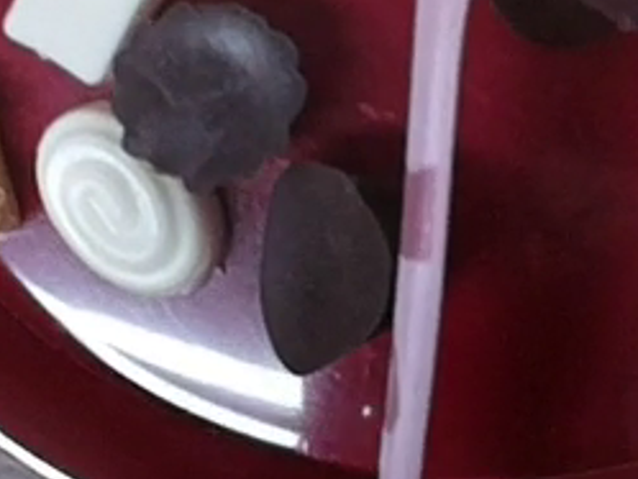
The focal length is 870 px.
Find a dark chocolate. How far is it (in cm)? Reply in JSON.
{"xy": [208, 96], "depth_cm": 12.7}
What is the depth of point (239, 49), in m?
0.13
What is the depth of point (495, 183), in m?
0.15
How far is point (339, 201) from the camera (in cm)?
12.9
